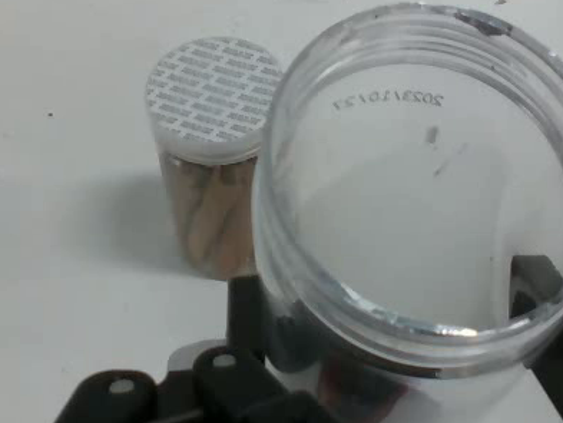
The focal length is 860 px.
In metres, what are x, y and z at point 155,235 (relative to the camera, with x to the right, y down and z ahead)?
(-0.070, 0.014, 0.481)

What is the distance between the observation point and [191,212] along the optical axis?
427 millimetres

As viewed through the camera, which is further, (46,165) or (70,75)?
(70,75)

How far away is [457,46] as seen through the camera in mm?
178

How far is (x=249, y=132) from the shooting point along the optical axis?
370mm

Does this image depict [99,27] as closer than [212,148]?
No

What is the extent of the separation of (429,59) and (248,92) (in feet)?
0.683

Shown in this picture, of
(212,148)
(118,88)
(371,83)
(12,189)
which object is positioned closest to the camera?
(371,83)

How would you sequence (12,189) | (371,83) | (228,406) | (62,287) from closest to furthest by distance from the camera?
(228,406), (371,83), (62,287), (12,189)

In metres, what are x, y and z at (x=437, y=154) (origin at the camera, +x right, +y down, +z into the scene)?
(0.033, -0.012, 0.187)

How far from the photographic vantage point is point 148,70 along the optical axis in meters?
0.551

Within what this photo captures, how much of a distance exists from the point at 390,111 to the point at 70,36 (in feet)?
1.412

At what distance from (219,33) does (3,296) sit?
0.731 feet

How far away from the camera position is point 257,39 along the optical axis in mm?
564

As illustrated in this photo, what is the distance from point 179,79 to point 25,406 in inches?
7.08

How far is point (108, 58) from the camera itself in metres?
0.559

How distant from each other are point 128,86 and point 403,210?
15.10 inches

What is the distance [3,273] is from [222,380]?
1.183ft

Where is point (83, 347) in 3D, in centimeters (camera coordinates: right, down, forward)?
(-10.2, 7.0, 44.3)

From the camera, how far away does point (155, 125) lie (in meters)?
0.378

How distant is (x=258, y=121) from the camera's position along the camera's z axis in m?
0.373

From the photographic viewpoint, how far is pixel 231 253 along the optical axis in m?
0.445

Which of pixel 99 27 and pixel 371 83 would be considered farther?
pixel 99 27
